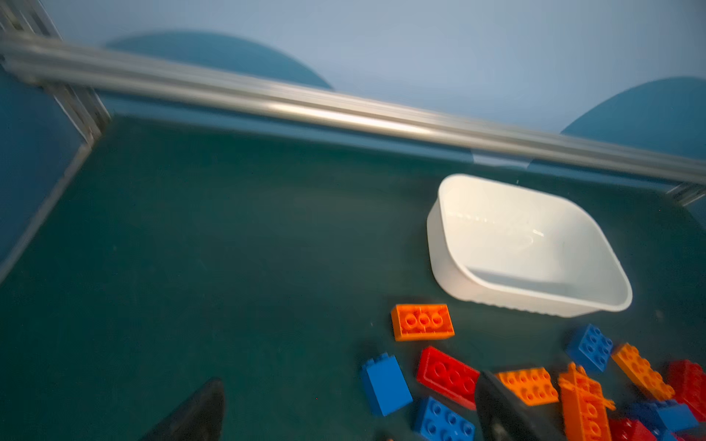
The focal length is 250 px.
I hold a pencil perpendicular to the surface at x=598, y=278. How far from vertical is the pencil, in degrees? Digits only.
83
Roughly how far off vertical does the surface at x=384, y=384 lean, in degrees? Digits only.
90
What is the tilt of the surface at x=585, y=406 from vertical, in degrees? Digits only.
87
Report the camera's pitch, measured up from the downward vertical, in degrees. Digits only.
38
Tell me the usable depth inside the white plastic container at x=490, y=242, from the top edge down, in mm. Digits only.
61
